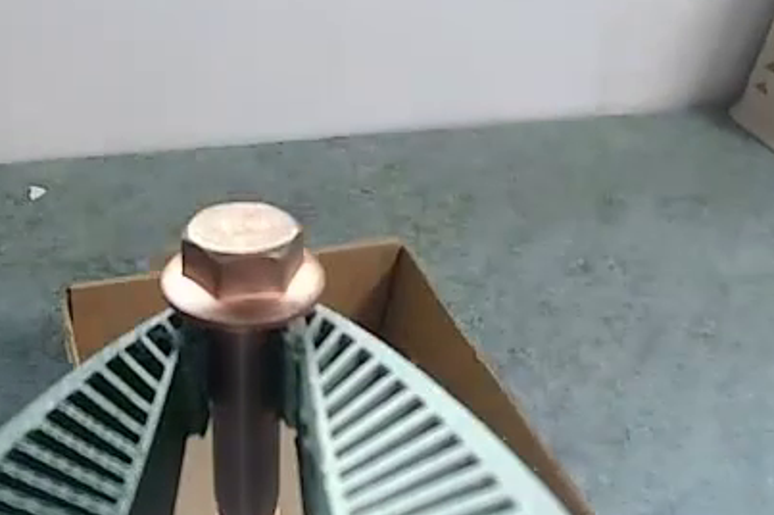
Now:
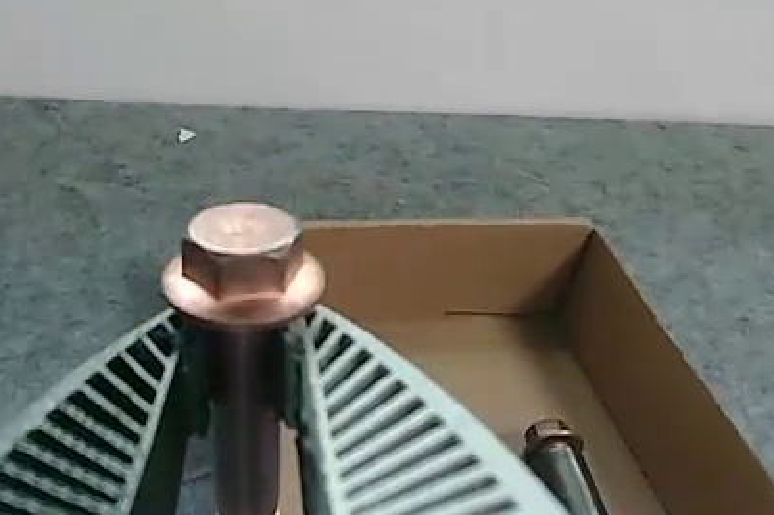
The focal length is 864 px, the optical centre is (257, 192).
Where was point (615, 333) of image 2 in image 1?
[426, 336]
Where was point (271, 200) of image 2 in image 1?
[122, 247]
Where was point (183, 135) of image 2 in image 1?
[34, 192]
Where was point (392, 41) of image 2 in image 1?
[223, 82]
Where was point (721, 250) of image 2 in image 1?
[526, 241]
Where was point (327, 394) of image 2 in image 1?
on the gripper
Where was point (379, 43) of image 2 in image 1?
[211, 85]
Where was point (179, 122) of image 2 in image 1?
[29, 179]
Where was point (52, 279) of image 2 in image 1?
out of view
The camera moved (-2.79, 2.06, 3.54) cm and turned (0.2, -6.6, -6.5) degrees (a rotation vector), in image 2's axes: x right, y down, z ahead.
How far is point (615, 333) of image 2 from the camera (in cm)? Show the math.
Match in image 1: (426, 336)
Lens distortion: small
Without the rotation = (426, 336) rotated by (-0.2, 6.6, 6.5) degrees = (514, 368)
Shift in x = 514 - 615 = -101 px
Pixels from centre = 514 - 257 = 257 px
Depth = (focal length * move right - pixels from centre * move ahead) / shift = (864 * (-2.79) - 257 * 3.54) / (-101) = (-2410.56 - 909.78) / (-101) = -3320.34 / (-101) = 32.9 cm
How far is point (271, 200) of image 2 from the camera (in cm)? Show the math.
Match in image 1: (122, 247)
Lens distortion: small
Without the rotation = (122, 247) rotated by (-0.2, 6.6, 6.5) degrees = (217, 240)
Shift in x = 217 - 271 = -54 px
Pixels from centre = 217 - 257 = -40 px
Depth = (focal length * move right - pixels from centre * move ahead) / shift = (864 * (-2.79) - (-40) * 3.54) / (-54) = (-2410.56 - (-141.6)) / (-54) = -2268.96 / (-54) = 42.0 cm
